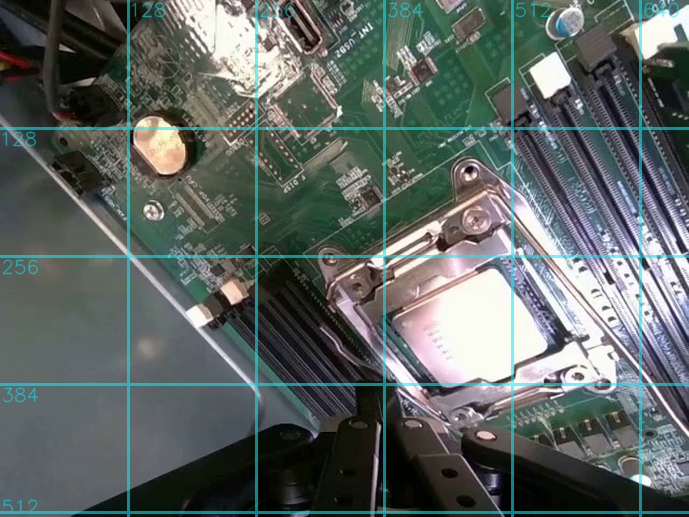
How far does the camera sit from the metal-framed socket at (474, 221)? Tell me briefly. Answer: The camera is 13.3 centimeters from the metal-framed socket at (474, 221).
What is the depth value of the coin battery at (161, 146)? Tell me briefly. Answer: Somewhere near 14.4 centimeters.
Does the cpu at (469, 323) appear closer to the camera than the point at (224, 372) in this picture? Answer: Yes
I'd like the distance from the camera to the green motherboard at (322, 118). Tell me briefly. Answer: Around 13.4 centimeters.
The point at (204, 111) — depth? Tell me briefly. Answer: I'd estimate 14.1 centimeters.
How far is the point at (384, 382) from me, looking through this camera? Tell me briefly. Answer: It's 14.0 centimeters away.
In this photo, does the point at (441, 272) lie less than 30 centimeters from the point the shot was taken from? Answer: Yes
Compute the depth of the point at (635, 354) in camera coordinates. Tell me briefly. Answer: 14.3 centimeters.
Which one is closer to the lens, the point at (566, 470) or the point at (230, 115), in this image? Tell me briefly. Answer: The point at (566, 470), I think.
